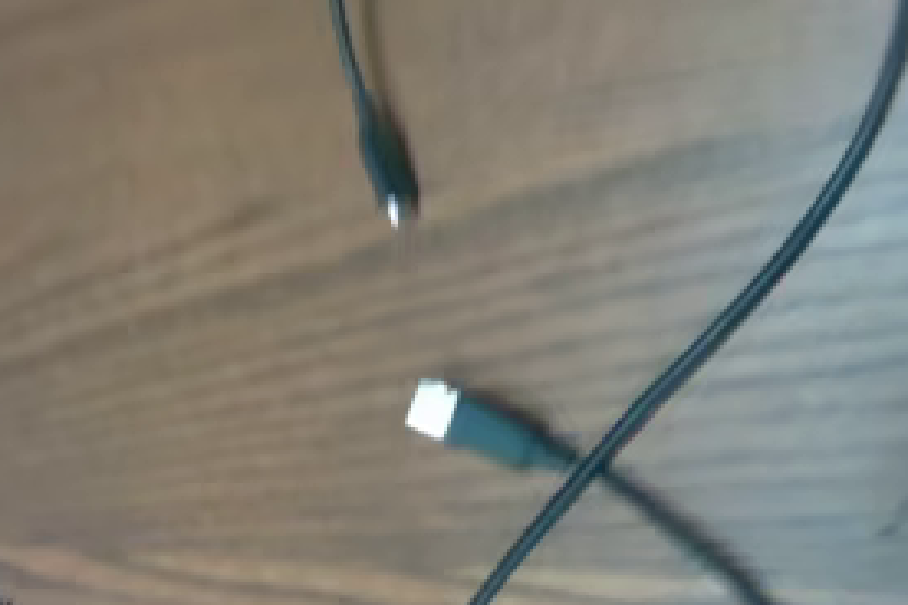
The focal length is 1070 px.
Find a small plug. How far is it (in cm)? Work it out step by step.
Location: (452, 415)
Opposite edges: (411, 400), (571, 461)
Span in the image = sqrt((571 - 411)**2 + (461 - 400)**2) = 171 px
True span ~ 5.0 cm
Distance from the camera = focal length * true span / span in the image = 1070 * 5.0 / 171 = 31.3 cm
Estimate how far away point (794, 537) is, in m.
0.277
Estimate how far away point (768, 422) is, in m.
0.282
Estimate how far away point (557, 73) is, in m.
0.314
